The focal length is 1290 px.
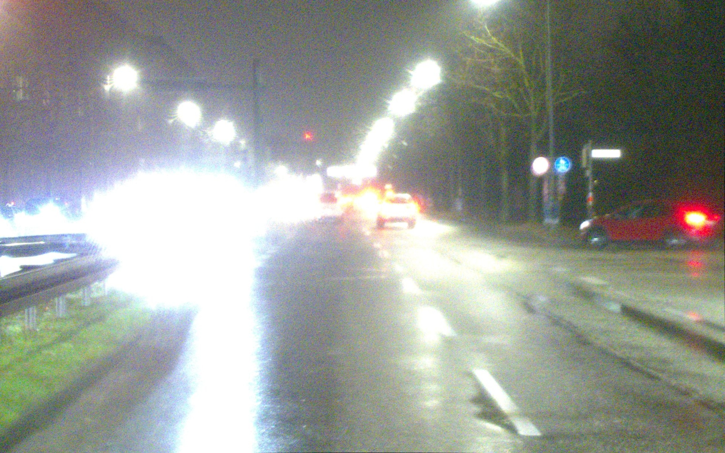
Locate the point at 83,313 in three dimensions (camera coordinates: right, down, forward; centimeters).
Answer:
(-302, 99, 1413)

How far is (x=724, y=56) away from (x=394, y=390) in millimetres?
60397

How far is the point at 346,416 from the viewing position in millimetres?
9291

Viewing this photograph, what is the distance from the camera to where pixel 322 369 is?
1178cm

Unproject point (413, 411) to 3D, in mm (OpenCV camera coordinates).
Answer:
(399, 1400, 9625)

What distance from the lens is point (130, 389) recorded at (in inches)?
415

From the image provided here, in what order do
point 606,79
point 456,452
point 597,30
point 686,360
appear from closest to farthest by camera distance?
point 456,452 < point 686,360 < point 606,79 < point 597,30

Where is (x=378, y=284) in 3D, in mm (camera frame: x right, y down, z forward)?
(308, 1055, 22028)

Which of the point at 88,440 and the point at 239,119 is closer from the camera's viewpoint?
the point at 88,440

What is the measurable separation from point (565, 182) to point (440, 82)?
1580 centimetres

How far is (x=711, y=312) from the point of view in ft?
55.9

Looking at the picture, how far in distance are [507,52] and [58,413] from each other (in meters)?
51.0

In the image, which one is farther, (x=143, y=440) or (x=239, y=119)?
(x=239, y=119)

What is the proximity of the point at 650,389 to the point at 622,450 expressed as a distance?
2.68 meters

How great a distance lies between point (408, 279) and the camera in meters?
23.4

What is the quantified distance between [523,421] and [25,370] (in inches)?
150

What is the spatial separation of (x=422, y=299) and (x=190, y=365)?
776 cm

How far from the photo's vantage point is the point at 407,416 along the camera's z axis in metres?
9.33

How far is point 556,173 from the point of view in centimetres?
5283

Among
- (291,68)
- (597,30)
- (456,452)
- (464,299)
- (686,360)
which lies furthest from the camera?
(597,30)

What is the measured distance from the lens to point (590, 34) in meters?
58.6

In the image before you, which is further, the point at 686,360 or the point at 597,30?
the point at 597,30

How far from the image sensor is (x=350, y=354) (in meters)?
12.8
